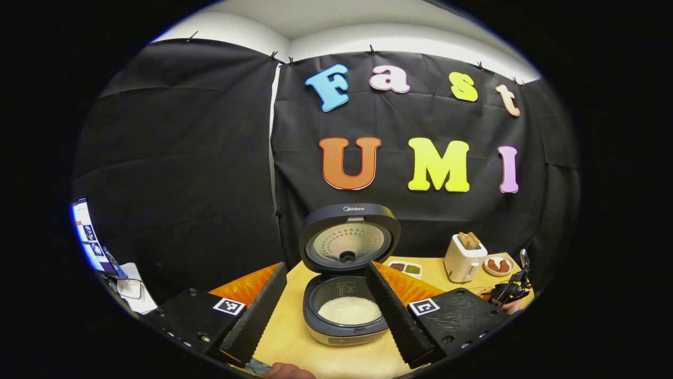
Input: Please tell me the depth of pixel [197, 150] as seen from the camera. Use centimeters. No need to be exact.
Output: roughly 55 centimeters
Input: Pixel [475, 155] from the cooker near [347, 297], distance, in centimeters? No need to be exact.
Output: roughly 91 centimeters
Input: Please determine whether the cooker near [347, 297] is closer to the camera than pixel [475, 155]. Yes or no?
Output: yes
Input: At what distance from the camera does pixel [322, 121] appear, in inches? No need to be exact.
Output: roughly 34 inches
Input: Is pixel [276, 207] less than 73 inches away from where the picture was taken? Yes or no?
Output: yes
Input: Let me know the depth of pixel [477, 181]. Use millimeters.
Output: roughly 657 millimeters
